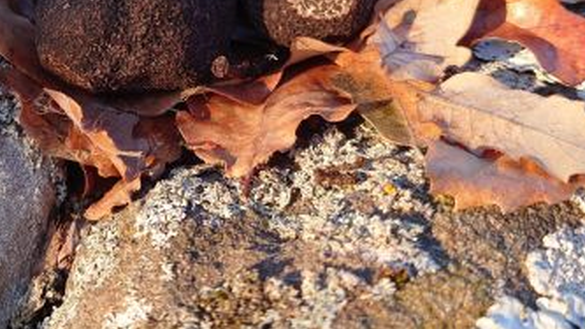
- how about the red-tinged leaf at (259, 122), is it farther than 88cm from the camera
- nope
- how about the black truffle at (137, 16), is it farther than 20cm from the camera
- yep
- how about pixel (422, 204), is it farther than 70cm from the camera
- nope
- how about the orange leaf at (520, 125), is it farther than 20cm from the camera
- yep
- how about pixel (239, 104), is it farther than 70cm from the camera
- nope
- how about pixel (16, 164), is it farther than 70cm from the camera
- nope
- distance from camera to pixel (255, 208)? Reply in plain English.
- 36.1cm from the camera.
